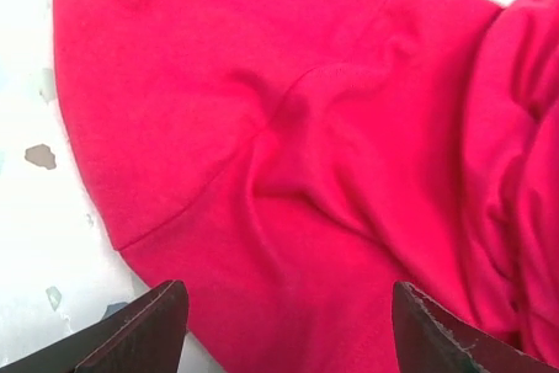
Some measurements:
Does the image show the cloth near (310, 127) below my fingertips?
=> no
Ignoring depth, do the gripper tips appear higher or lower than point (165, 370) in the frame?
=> higher
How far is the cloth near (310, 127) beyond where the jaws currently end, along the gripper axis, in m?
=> 0.063 meters
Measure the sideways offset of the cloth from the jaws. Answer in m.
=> right by 0.007 meters
